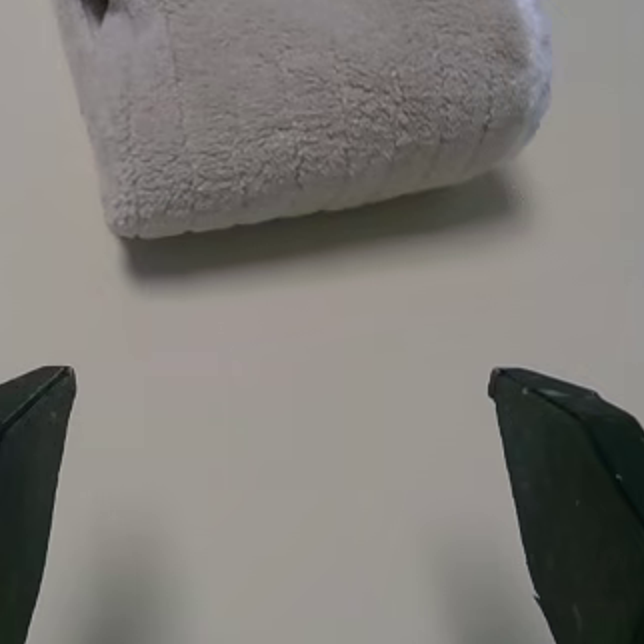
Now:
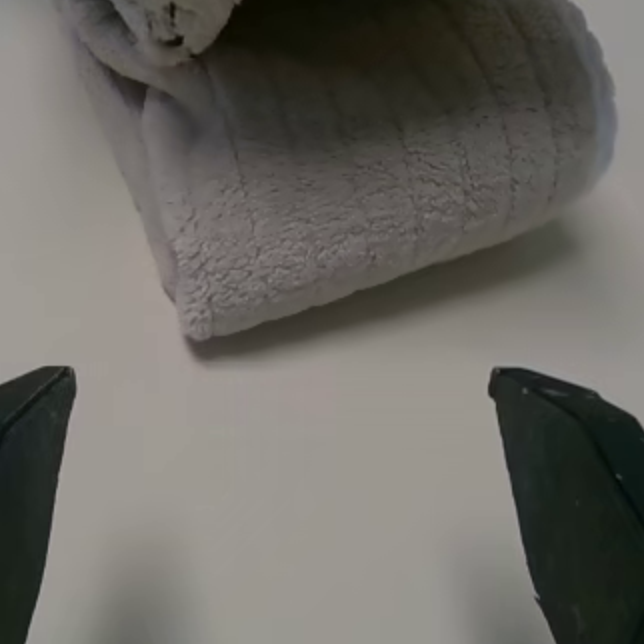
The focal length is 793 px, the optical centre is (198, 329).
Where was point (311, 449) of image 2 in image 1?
[233, 370]
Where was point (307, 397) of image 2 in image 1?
[234, 321]
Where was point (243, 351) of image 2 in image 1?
[175, 272]
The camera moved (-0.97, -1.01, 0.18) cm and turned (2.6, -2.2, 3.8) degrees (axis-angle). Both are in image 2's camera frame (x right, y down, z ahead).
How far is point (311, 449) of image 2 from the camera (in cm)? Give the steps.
Match in image 1: (233, 370)
Lens distortion: small
Without the rotation = (233, 370) rotated by (-2.6, 2.2, -3.8) degrees = (268, 403)
Shift in y = 403 - 449 = -46 px
Pixels from centre = 403 - 329 = 74 px
Depth = (focal length * move down - pixels from centre * move ahead) / shift = (793 * (-1.01) - 74 * 0.18) / (-46) = (-800.93 - 13.32) / (-46) = -814.25 / (-46) = 17.7 cm
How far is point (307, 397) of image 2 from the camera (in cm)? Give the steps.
Match in image 1: (234, 321)
Lens distortion: small
Without the rotation = (234, 321) rotated by (-2.6, 2.2, -3.8) degrees = (265, 354)
Shift in y = 354 - 397 = -43 px
Pixels from centre = 354 - 329 = 25 px
Depth = (focal length * move down - pixels from centre * move ahead) / shift = (793 * (-1.01) - 25 * 0.18) / (-43) = (-800.93 - 4.5) / (-43) = -805.43 / (-43) = 18.7 cm
